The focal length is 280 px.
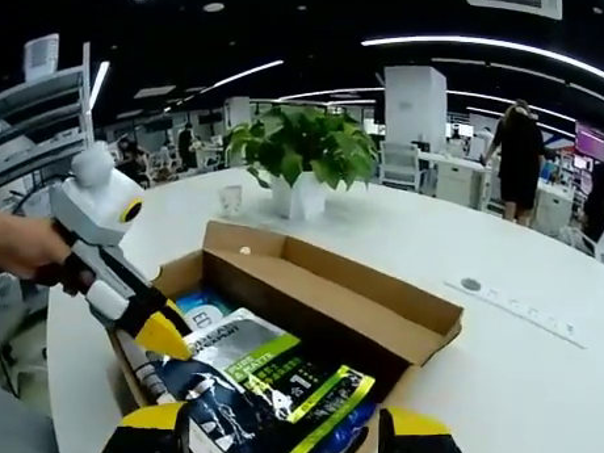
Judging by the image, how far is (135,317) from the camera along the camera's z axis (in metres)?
0.176

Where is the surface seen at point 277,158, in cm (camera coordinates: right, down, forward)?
(-5.4, -15.9, 62.9)

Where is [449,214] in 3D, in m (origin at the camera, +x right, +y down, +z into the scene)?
(0.470, -0.056, 0.802)

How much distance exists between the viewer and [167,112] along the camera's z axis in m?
5.833

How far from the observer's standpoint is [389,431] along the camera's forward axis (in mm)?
70

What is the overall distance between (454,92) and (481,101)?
67.2cm

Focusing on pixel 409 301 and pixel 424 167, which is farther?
pixel 424 167

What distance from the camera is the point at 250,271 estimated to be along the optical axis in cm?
29.3

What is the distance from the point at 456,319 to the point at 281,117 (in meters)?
0.514

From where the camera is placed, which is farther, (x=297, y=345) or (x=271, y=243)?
(x=271, y=243)

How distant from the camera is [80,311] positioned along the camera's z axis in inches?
13.88

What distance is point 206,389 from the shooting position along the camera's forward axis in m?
0.165

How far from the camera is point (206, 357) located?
19.7cm

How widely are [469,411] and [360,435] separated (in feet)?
0.549

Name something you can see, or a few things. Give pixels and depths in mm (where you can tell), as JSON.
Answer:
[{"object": "socket strip", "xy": [514, 306], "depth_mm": 348}, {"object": "potted plant", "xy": [303, 151], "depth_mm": 618}, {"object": "box", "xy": [336, 302]}, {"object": "pouch", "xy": [271, 381], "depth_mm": 178}]

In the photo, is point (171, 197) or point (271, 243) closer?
point (271, 243)

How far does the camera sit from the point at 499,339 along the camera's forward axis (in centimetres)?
28.3

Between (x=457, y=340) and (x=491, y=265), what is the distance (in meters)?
0.281
